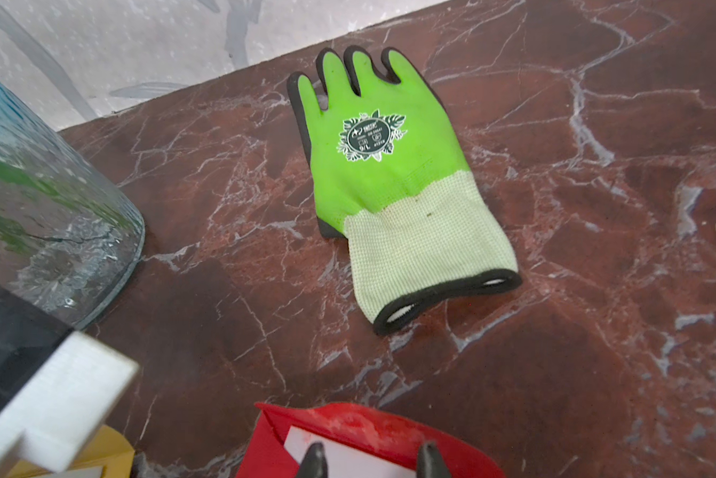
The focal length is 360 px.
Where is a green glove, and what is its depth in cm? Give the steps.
Position in the image: (397, 198)
Edge pixels: (318, 218), (460, 148)
Apparent size = √((460 − 318)² + (218 − 148)²) = 158 px
True size ≈ 9.1 cm
Depth = focal length × true size ÷ apparent size = 360 × 9.1 ÷ 158 = 20.7 cm
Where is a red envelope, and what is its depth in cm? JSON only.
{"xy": [383, 433], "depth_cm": 14.6}
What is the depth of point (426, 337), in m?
0.17
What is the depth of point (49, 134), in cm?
21.6
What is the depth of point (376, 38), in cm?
33.6
